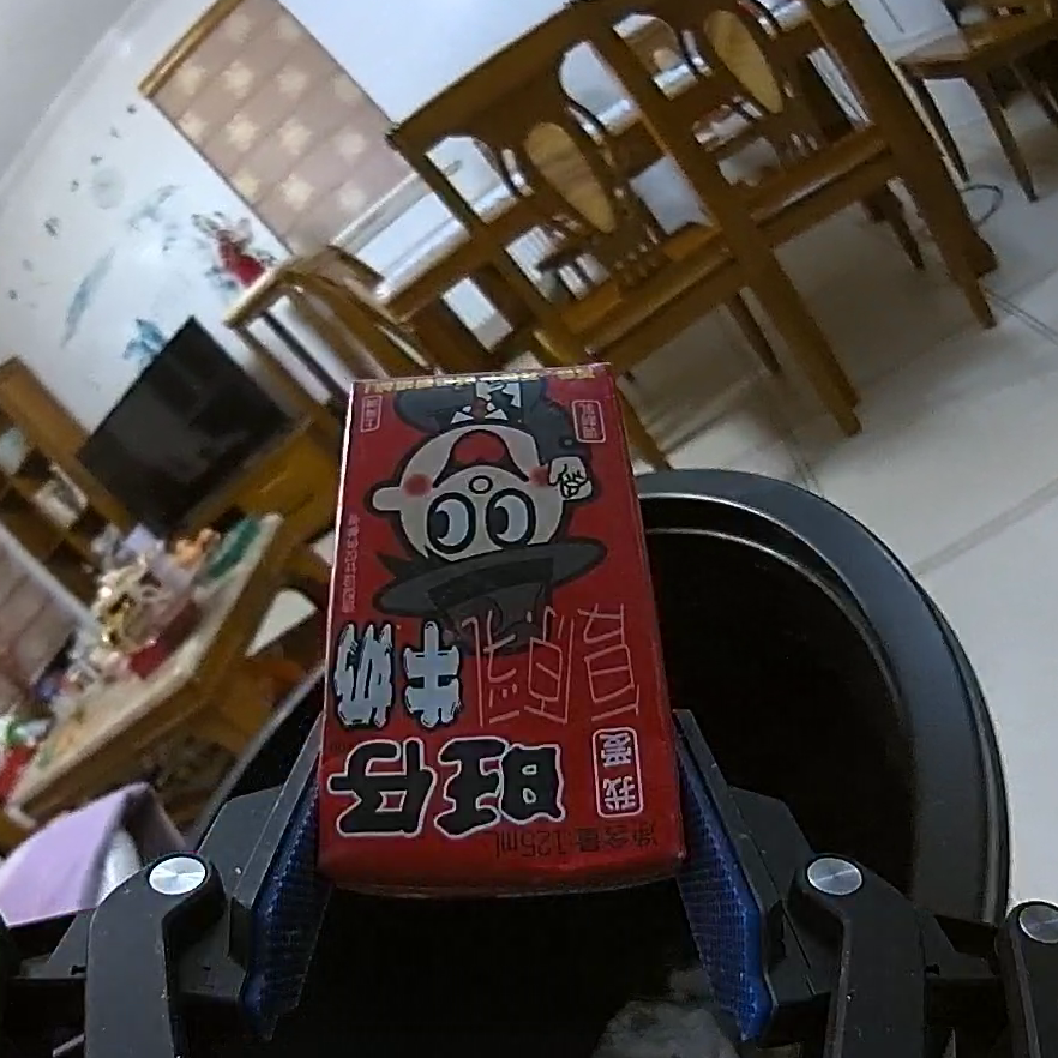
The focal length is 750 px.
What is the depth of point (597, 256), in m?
1.305
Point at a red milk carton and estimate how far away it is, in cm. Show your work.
Pixel: (486, 633)
Edges: (325, 645), (657, 623)
Apparent size = √((657 − 325)² + (645 − 623)²) = 333 px
Real size ≈ 4.8 cm
Distance = focal length × real size / apparent size = 750 × 4.8 / 333 = 10.8 cm
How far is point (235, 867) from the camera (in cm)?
8.2
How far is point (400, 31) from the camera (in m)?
2.728
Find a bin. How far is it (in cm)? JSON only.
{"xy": [912, 645], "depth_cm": 13.1}
